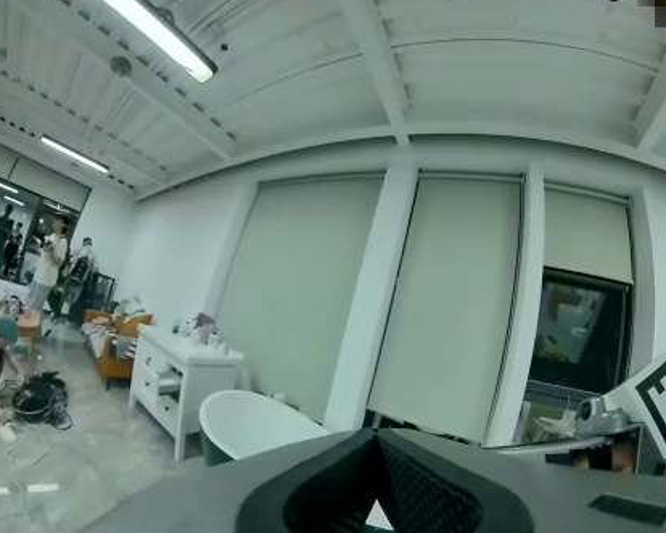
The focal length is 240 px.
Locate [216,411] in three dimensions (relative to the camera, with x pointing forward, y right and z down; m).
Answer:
(1.111, -0.649, 0.741)

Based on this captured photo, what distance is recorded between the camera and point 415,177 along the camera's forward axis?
72.04 inches

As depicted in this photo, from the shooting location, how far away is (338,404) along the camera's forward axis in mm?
1386

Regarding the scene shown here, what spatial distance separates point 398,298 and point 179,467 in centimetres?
195.6

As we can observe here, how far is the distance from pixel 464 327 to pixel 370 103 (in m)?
1.814

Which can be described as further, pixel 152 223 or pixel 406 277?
pixel 152 223

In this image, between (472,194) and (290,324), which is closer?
(472,194)

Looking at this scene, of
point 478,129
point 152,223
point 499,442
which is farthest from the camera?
point 152,223

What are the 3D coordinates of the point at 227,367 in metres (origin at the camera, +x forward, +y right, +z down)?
(1.732, -0.838, 0.755)

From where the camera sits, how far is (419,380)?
1.361m

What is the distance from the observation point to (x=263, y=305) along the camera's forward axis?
217.9 centimetres

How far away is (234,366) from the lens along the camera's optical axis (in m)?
1.781

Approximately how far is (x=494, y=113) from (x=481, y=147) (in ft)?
0.844

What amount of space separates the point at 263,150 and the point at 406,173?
4.900ft

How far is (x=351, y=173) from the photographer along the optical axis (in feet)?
7.261

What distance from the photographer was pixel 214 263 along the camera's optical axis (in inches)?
97.36

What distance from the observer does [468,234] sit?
1548mm

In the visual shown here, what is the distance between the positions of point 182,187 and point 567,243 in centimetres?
478.4

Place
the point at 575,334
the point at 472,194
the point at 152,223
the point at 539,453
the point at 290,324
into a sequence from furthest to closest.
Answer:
the point at 152,223 > the point at 290,324 > the point at 472,194 > the point at 575,334 > the point at 539,453

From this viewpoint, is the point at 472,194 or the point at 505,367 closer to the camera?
the point at 505,367

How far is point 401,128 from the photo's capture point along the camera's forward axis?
5.571ft

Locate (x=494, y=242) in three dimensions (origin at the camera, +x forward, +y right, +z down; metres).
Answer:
(1.441, 1.078, -0.199)

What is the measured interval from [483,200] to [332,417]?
1.862 m
